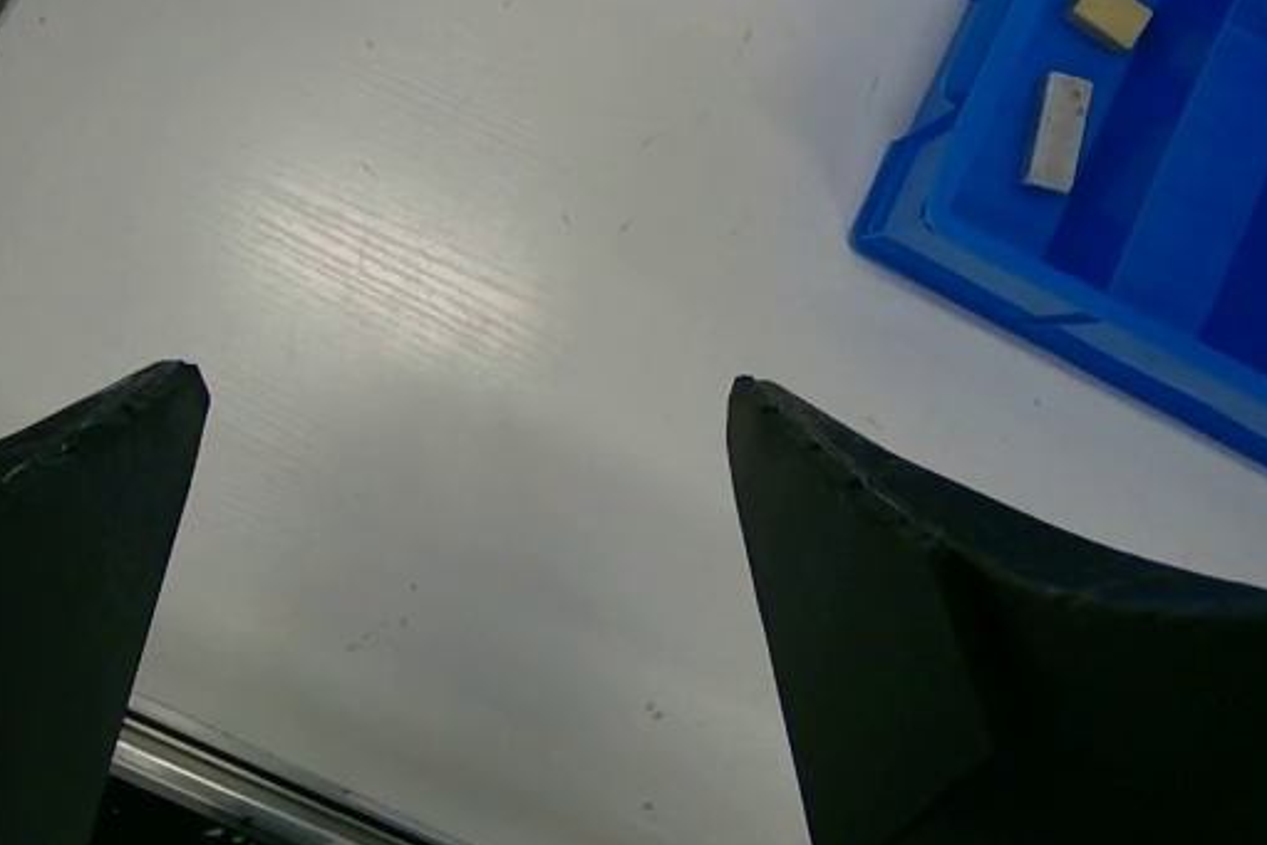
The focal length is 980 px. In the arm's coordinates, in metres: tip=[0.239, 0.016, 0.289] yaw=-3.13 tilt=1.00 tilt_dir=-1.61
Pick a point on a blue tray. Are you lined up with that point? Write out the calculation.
Blue tray: at (1151, 273)
Going straight down, the gripper lands at: (431, 398)
Error right in the picture ≈ 0.330 m
Error up in the picture ≈ 0.059 m
Picture right, in the arm's axes = (cos(yaw), sin(yaw)) = (cos(-3.13), sin(-3.13)) = (-1.000, -0.012)
Picture up, in the arm's axes = (-sin(yaw), cos(yaw)) = (0.012, -1.000)
Move = error right × picture right + error up × picture up = 0.330 × (-1.000, -0.012) + 0.059 × (0.012, -1.000) = (-0.329, -0.063) m
Goal = tip + move = (0.239, 0.016) + (-0.329, -0.063) = (-0.090, -0.047) m
Distance to move = √((-0.329)² + (-0.063)²) = 0.335 m
Lined up (within 0.02 m)? 0.335 ≥ 0.02, so no
